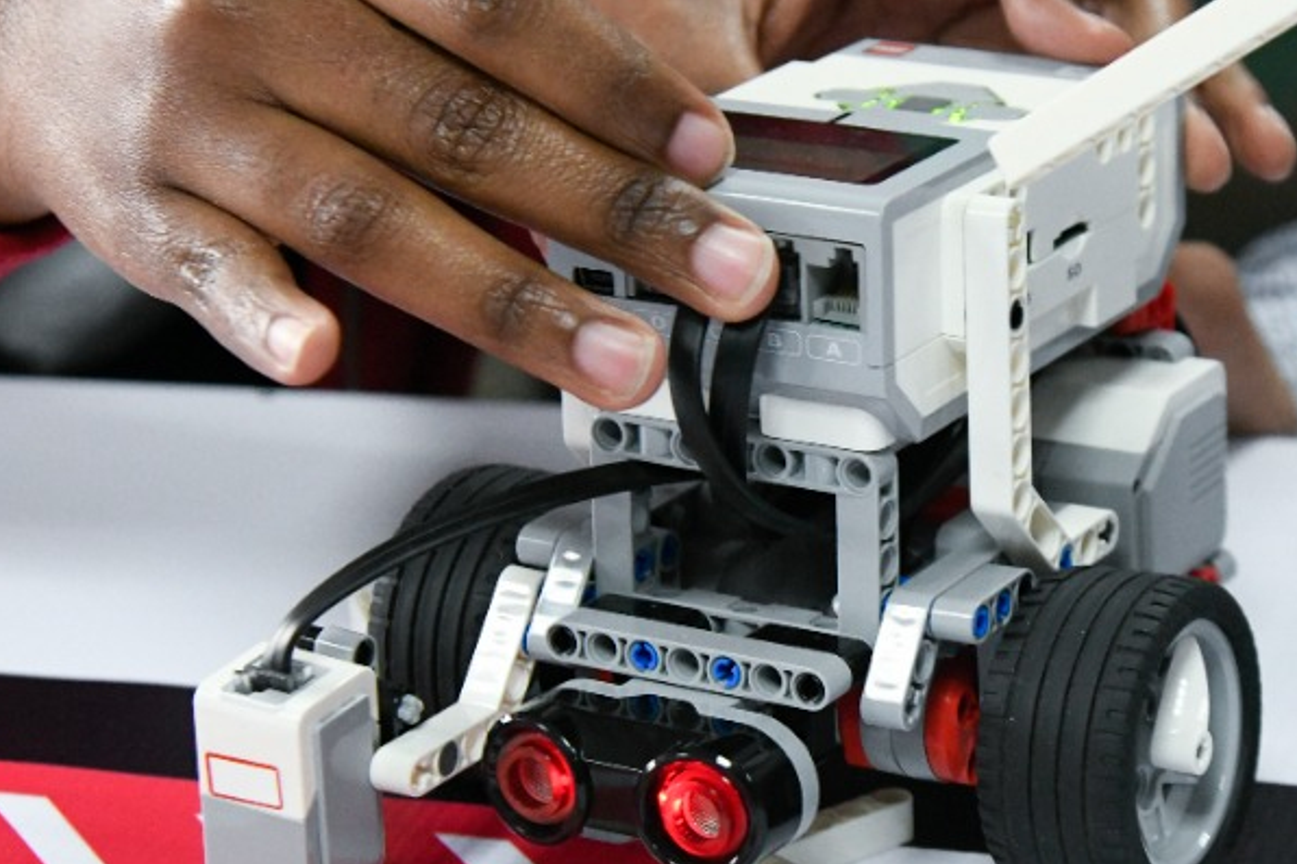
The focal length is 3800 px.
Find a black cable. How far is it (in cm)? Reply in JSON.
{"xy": [449, 532], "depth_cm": 63.5}
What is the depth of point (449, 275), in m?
0.61
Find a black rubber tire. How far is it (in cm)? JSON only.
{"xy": [1102, 738], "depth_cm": 59.4}
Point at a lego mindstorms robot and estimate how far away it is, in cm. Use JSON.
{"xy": [832, 516], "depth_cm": 63.3}
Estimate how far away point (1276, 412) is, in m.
0.81
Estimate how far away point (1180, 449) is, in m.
0.67
